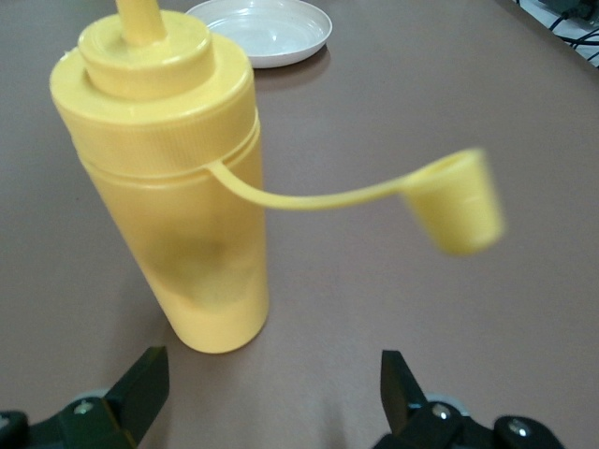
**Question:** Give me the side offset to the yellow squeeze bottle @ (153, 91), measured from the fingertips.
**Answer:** For the yellow squeeze bottle @ (153, 91): 1.2 inches to the left.

